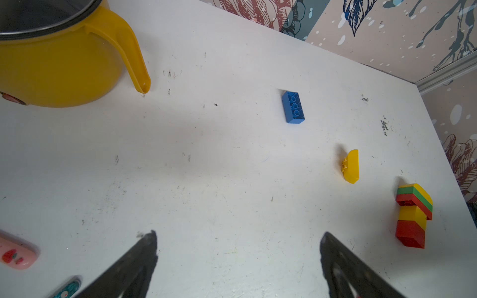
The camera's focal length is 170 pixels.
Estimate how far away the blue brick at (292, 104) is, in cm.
35.5
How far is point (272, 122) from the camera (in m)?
0.352
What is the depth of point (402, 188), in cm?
41.3
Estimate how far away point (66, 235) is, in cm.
19.5
